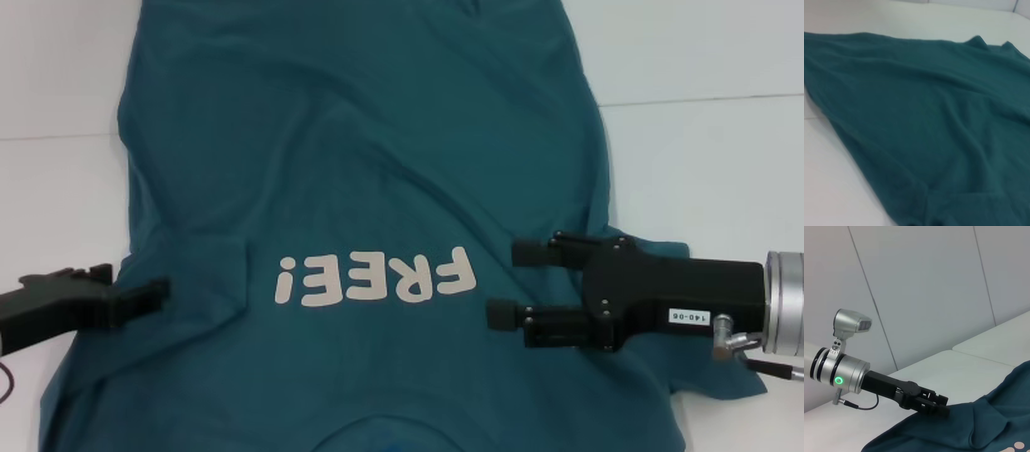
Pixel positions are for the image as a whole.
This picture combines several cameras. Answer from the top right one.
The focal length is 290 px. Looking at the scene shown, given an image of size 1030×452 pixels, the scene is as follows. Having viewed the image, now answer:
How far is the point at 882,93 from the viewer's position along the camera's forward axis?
1.329 ft

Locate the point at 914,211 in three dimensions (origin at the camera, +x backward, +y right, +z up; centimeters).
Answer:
(-24.4, -0.2, -8.4)

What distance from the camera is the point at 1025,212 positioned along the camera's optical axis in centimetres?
27.5

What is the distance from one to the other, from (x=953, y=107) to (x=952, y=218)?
19.7 cm

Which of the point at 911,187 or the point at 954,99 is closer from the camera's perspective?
the point at 911,187

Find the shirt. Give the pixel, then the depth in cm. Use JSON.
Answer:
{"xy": [947, 122], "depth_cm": 37.8}

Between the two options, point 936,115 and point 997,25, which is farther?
point 997,25

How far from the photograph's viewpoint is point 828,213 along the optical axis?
0.772ft

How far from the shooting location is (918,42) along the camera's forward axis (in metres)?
0.60

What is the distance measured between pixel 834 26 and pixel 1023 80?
0.39 metres

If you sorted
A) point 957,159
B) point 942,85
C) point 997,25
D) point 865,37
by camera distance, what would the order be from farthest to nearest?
point 997,25 → point 865,37 → point 942,85 → point 957,159

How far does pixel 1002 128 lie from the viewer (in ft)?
1.30

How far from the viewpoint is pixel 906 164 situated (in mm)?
298

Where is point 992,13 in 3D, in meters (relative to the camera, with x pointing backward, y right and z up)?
(-1.021, 0.264, 0.351)

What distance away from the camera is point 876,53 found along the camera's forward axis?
0.50 m

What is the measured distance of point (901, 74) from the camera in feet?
1.52

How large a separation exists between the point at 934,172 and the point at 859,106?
13.5 cm

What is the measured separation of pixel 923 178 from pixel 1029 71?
15.43 inches
